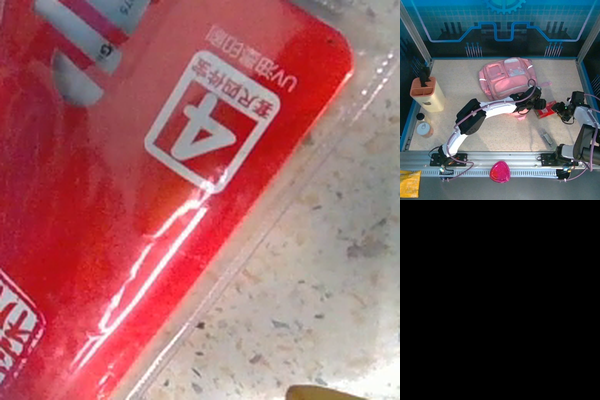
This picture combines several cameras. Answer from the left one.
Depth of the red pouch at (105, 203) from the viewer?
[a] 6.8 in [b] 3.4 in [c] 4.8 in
[c] 4.8 in
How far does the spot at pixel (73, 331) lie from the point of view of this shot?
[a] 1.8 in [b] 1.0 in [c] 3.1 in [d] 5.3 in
[d] 5.3 in
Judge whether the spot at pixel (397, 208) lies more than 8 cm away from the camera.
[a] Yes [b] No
[a] Yes
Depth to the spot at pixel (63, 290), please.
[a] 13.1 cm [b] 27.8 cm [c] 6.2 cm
[a] 13.1 cm
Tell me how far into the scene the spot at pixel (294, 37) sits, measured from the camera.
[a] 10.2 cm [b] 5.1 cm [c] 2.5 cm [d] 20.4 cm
[a] 10.2 cm
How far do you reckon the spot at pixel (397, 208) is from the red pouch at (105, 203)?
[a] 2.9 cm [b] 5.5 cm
[b] 5.5 cm
